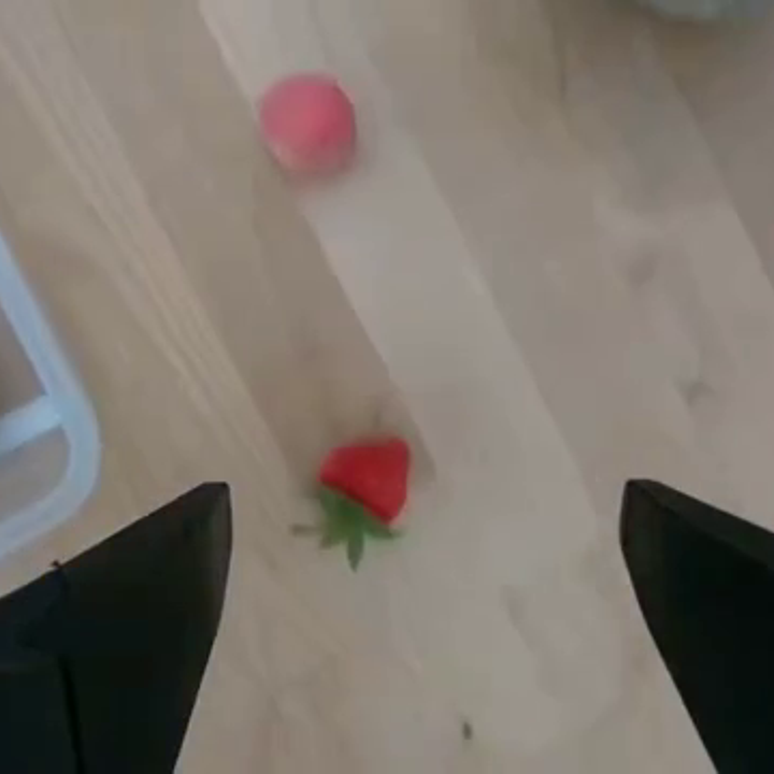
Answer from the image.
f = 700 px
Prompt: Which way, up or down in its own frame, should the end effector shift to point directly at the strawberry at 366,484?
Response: down

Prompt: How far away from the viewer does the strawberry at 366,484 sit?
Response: 23.1 cm

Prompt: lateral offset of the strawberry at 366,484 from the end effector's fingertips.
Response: 0.8 cm left

